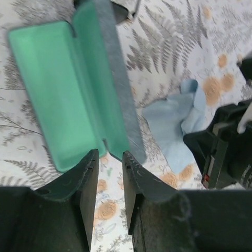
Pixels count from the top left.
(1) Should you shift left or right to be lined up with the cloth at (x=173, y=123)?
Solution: The answer is right.
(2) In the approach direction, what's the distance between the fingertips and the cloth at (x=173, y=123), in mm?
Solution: About 129 millimeters.
